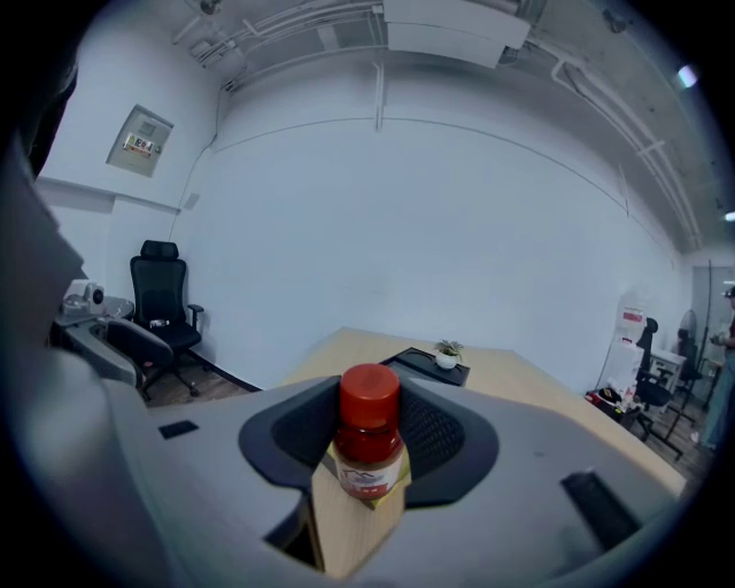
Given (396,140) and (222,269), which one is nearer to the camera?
(396,140)

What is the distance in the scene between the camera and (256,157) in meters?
1.07

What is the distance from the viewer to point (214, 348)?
122.0cm

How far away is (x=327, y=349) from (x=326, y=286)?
0.45 metres

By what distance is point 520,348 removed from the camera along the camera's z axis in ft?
2.83

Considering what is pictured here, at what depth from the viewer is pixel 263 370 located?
44.55 inches

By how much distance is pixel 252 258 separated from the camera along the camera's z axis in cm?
109.6

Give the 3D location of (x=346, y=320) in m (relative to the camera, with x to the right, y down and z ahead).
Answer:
(-0.130, 0.175, 1.012)

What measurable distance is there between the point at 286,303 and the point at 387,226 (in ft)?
2.60

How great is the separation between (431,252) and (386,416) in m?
0.95

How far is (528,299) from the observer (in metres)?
0.84

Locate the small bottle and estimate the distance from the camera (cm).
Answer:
(368, 447), 8.3 cm

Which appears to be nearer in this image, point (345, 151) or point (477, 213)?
point (477, 213)

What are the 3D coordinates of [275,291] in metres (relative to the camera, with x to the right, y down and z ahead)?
(-0.622, -0.002, 1.076)

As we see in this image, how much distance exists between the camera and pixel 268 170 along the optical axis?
3.451 ft

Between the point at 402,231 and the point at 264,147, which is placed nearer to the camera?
the point at 402,231

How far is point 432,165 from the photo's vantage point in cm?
88.9

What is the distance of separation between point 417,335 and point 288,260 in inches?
36.18
